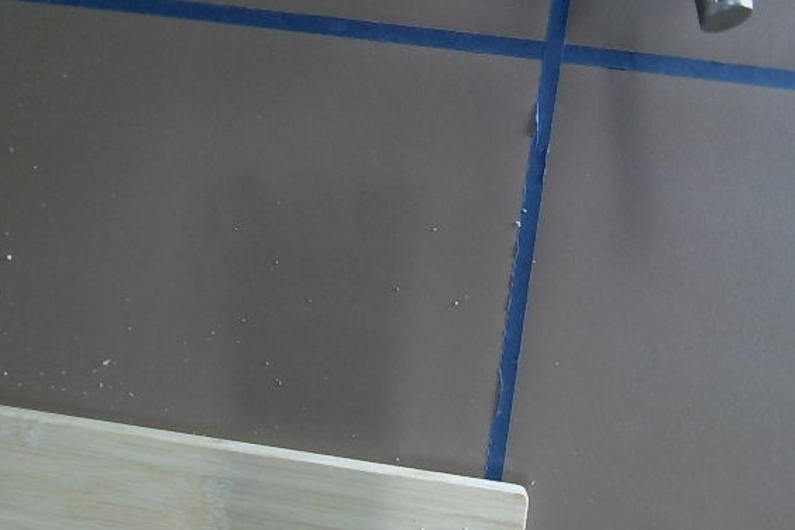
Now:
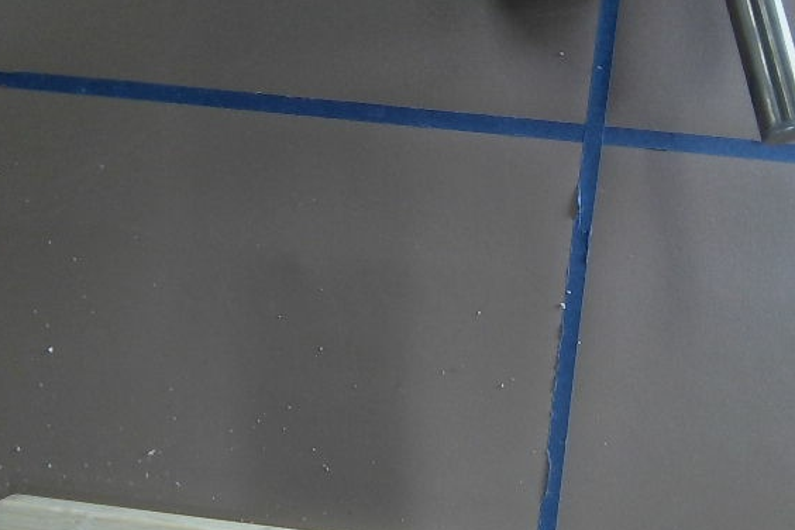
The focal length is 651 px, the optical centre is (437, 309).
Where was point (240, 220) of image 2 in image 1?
[199, 131]
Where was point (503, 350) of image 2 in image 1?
[458, 267]
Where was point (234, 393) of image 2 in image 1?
[189, 305]
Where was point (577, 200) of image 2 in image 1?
[535, 119]
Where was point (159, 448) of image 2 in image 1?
[114, 358]
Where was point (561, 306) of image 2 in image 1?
[517, 224]
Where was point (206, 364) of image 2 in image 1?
[162, 275]
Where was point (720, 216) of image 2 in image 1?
[678, 137]
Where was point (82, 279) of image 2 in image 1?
[42, 188]
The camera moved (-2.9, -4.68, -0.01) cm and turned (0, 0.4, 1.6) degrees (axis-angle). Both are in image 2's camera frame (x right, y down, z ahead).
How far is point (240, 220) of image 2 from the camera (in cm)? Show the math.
Match in image 1: (199, 131)
Lens distortion: small
Corrected for the turn = (199, 131) rotated by (0, -0.4, -1.6) degrees = (189, 137)
Disparity in y = 137 - 220 = -83 px
Pixels from centre = 137 - 309 = -172 px
Depth = (focal length * move down - pixels from centre * move ahead) / disparity = (651 * (-4.68) - (-172) * (-0.01)) / (-83) = (-3046.68 - 1.72) / (-83) = -3048.4 / (-83) = 36.7 cm
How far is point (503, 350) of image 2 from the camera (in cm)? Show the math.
Match in image 1: (458, 267)
Lens distortion: small
Corrected for the turn = (458, 267) rotated by (0, -0.4, -1.6) degrees = (452, 267)
Disparity in y = 267 - 350 = -83 px
Pixels from centre = 267 - 309 = -42 px
Depth = (focal length * move down - pixels from centre * move ahead) / disparity = (651 * (-4.68) - (-42) * (-0.01)) / (-83) = (-3046.68 - 0.42) / (-83) = -3047.1 / (-83) = 36.7 cm
